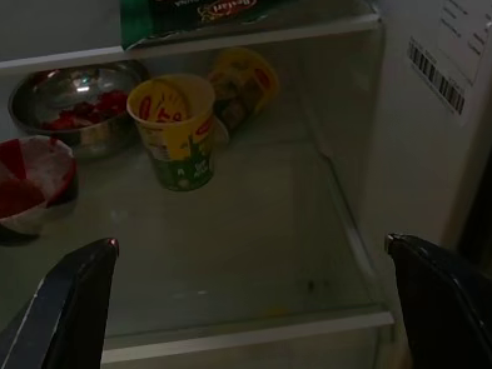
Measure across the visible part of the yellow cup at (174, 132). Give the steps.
True size ≈ 7.2 cm
Opposite edges: (139, 132), (213, 132)
Size in pixels = 213 − 139 = 74 px
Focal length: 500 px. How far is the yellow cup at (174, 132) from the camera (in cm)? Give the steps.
Distance = focal length × true size / size in pixels = 500 × 7.2 / 74 = 48.6 cm
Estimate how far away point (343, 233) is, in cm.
48.7
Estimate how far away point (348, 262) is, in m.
0.476
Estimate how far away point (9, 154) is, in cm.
53.1
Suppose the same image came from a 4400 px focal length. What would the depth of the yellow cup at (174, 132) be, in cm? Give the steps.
Distance = focal length × true size / size in pixels = 4400 × 7.2 / 74 = 428.1 cm
